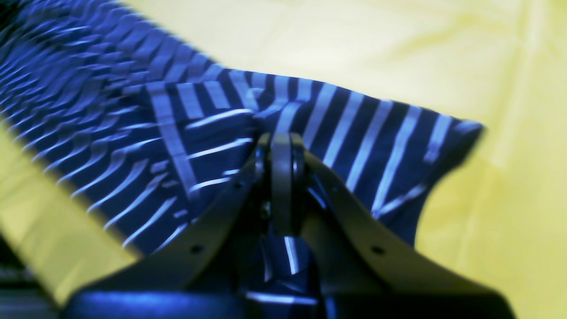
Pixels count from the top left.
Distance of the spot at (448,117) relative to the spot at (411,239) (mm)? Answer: 122 millimeters
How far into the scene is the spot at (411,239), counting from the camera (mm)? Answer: 210 millimeters
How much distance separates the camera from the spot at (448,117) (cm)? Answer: 23.1 centimeters
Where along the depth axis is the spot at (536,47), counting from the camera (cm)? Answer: 24.9 centimeters
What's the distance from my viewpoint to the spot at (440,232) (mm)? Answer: 209 millimeters
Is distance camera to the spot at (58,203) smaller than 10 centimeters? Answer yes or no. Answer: no
